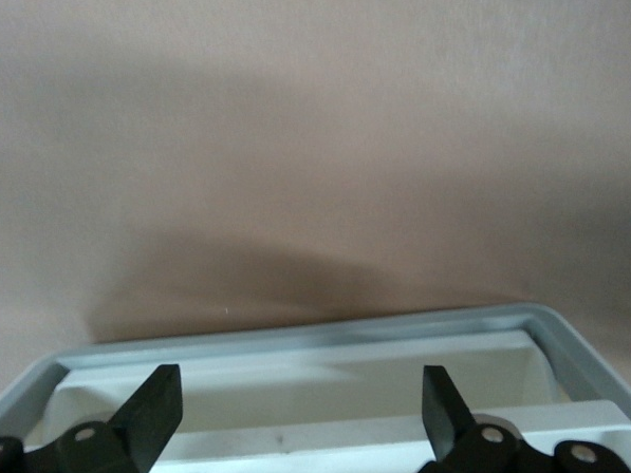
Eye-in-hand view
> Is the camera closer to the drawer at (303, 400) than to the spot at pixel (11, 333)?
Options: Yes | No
Yes
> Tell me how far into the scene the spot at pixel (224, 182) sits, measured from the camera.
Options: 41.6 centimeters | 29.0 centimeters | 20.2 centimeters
20.2 centimeters
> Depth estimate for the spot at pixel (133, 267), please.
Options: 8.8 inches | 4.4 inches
8.8 inches
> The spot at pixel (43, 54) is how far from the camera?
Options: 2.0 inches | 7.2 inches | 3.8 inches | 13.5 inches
7.2 inches
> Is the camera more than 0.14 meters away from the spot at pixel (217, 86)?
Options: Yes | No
Yes
